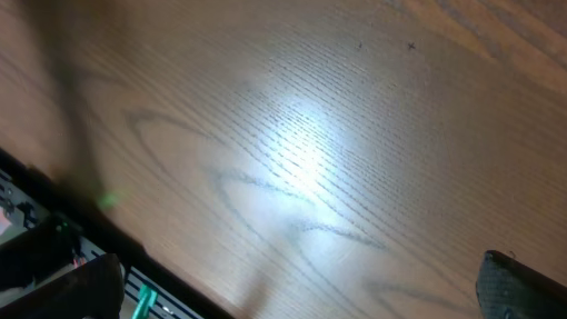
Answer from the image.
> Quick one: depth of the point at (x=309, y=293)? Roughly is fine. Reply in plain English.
That's 385 millimeters.
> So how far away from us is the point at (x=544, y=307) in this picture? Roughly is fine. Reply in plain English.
Close to 69 millimeters.
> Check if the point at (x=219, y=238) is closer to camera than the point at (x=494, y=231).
No
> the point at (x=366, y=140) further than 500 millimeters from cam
No
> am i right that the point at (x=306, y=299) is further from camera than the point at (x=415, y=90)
Yes
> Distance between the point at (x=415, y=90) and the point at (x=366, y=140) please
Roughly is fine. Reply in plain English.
Around 57 millimeters, point to point.
